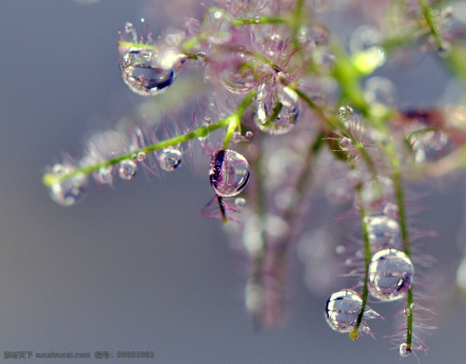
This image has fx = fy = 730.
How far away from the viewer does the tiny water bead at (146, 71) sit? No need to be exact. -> That's 0.03 m.
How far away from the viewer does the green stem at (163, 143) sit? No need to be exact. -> That's 0.03 m.
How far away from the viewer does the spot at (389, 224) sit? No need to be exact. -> That's 0.04 m.
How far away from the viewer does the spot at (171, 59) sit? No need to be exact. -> That's 0.03 m.
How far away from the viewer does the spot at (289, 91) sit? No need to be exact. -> That's 0.03 m.
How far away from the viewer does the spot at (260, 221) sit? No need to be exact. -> That's 0.04 m.
